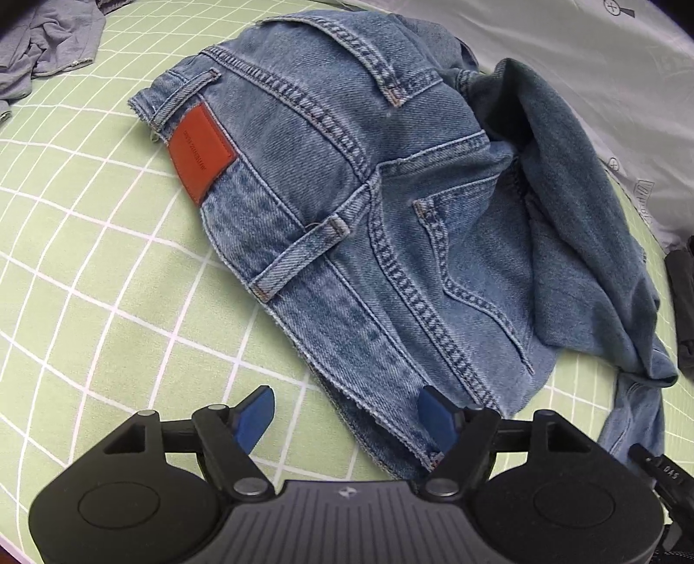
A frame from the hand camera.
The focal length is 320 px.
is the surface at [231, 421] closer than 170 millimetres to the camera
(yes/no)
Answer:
yes
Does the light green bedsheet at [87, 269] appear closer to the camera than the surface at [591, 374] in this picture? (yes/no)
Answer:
yes
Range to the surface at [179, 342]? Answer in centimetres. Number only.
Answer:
14.8
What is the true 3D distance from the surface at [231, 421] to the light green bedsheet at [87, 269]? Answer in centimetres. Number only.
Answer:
14.2
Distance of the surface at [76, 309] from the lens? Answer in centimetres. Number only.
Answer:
13.5
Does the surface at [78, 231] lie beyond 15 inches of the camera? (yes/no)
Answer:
no
